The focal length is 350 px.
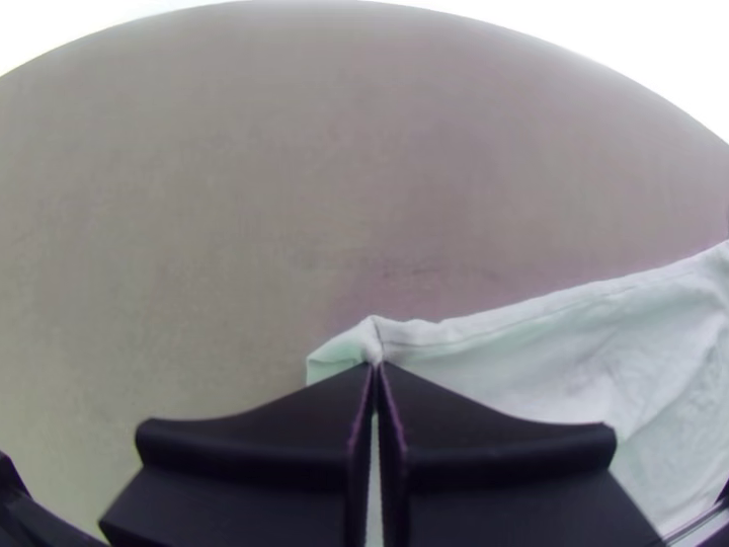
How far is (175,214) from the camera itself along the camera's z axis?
0.119m

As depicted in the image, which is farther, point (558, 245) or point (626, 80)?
point (626, 80)

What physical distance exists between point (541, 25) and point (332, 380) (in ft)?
0.837

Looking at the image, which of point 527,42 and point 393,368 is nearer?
point 393,368

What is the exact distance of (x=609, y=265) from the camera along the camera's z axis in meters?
0.157

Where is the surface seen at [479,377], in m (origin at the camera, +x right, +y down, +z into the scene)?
(0.048, 0.044, 0.137)

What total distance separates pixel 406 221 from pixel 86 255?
133 mm

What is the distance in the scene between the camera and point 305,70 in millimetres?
134

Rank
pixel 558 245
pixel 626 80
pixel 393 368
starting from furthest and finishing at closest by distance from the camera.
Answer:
pixel 626 80, pixel 558 245, pixel 393 368

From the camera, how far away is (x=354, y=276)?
13.0 centimetres

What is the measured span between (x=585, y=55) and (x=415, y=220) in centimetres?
19.8

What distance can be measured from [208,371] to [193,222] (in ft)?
0.183

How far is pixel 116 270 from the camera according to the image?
4.41 inches

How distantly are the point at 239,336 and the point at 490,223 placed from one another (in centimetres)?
11.2

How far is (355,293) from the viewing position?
130mm

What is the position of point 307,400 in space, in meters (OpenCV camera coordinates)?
(-0.012, 0.026, 0.068)

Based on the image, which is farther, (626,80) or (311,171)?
(626,80)

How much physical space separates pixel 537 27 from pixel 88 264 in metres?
0.288

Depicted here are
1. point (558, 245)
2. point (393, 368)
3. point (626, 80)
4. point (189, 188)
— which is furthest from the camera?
point (626, 80)

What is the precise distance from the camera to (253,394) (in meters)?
0.119

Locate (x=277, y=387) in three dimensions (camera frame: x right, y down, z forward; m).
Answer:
(-0.032, 0.042, 0.121)

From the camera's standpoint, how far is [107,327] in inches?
4.31

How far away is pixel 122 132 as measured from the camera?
116 millimetres
